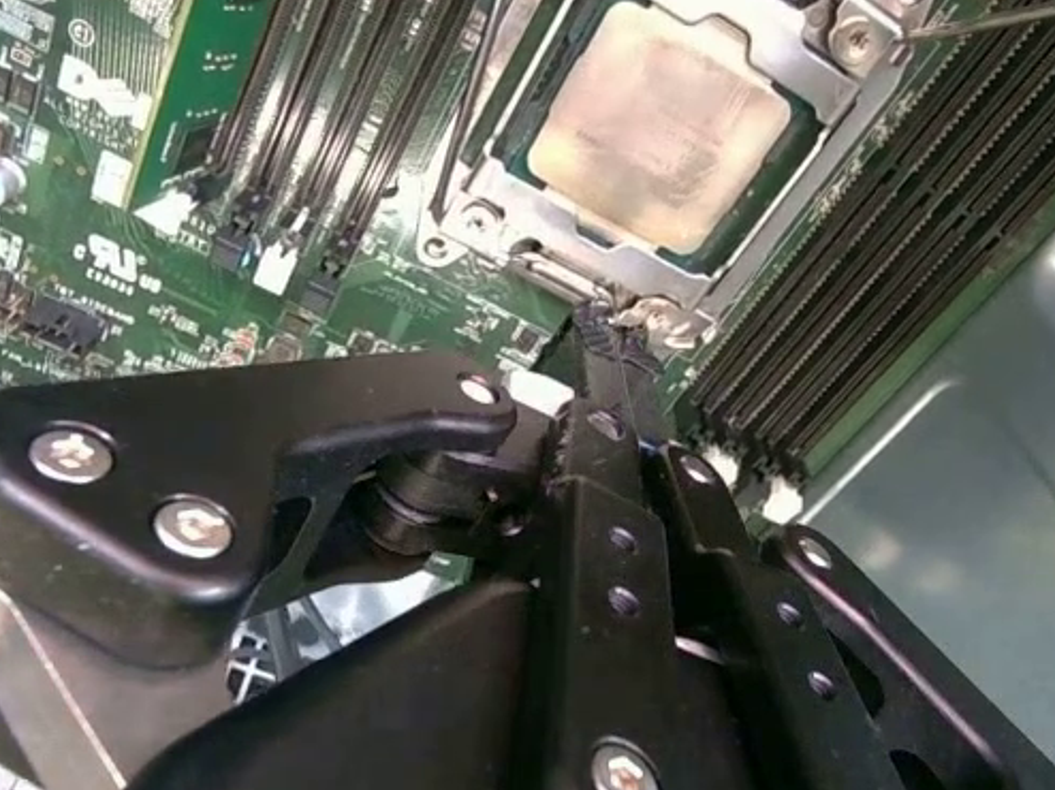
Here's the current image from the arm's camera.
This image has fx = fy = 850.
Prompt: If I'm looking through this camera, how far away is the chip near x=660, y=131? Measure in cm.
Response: 17.0 cm

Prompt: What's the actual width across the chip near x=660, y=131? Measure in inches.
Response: 1.7 in

